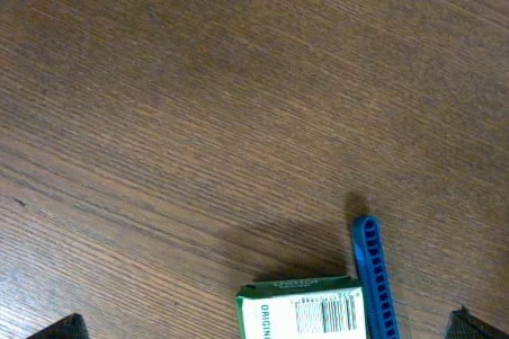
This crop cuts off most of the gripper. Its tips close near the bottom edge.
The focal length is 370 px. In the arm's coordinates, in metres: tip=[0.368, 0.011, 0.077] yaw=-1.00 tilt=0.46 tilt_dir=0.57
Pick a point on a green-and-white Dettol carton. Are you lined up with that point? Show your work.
Green-and-white Dettol carton: at (303, 327)
Spot straight below the gripper: (268, 271)
Error right in the picture ≈ 0.015 m
Error up in the picture ≈ -0.018 m
Picture right, in the arm's axes = (cos(yaw), sin(yaw)) = (cos(-1.00), sin(-1.00)) = (0.540, -0.841)
Picture up, in the arm's axes = (-sin(yaw), cos(yaw)) = (0.841, 0.540)
Move = error right · picture right + error up · picture up = 0.015 · (0.540, -0.841) + (-0.018) · (0.841, 0.540) = (-0.007, -0.022) m
Target = tip + move = (0.368, 0.011) + (-0.007, -0.022) = (0.361, -0.011) m
Length of the move = √((-0.007)² + (-0.022)²) = 0.023 m
Lined up (within 0.02 m)? 0.023 ≥ 0.02, so no
